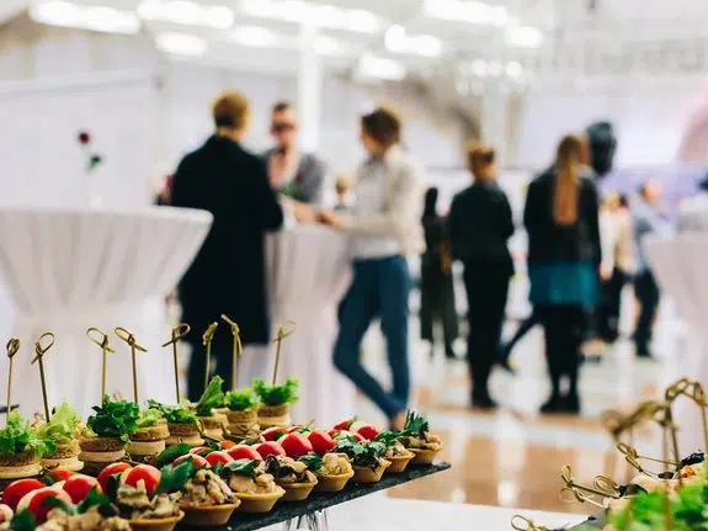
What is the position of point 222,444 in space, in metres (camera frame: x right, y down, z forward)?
(-0.29, 0.40, 2.27)

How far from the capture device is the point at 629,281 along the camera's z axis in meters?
10.6

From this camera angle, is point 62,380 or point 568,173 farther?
point 568,173

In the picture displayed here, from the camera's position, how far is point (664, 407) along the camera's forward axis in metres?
1.38

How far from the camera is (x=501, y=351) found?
617 centimetres

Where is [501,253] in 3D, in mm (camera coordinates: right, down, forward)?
(761, -62, 5477)

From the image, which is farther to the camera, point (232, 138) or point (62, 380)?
point (232, 138)

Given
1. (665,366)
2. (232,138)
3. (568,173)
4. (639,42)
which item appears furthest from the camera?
(639,42)

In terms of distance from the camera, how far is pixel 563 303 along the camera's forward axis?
5271mm

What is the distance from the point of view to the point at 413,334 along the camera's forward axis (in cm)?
999

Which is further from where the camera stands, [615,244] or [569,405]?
[615,244]

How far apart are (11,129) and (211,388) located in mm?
3940

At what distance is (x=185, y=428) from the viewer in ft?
7.73

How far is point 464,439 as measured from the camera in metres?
4.55

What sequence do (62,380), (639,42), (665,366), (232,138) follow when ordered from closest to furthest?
(62,380)
(232,138)
(665,366)
(639,42)

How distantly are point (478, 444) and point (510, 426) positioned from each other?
52cm

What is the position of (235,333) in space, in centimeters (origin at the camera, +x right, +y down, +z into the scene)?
(-27, 16, 239)

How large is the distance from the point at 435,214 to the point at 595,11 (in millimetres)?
10171

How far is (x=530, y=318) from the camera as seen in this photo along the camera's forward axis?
5.59m

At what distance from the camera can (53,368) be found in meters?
3.12

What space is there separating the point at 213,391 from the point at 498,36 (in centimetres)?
1487

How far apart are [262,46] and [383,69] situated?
2.40 meters

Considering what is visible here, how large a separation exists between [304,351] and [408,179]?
787 mm
